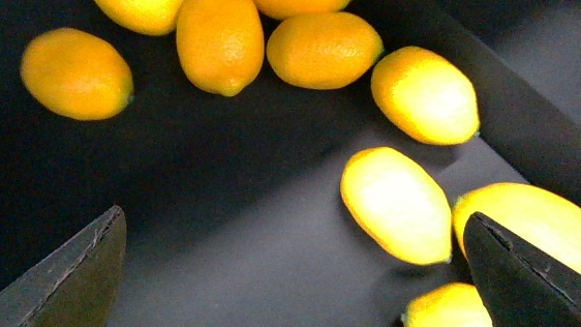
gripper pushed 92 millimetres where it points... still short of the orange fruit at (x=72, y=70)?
Yes.
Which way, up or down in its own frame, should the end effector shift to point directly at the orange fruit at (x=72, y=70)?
Down.
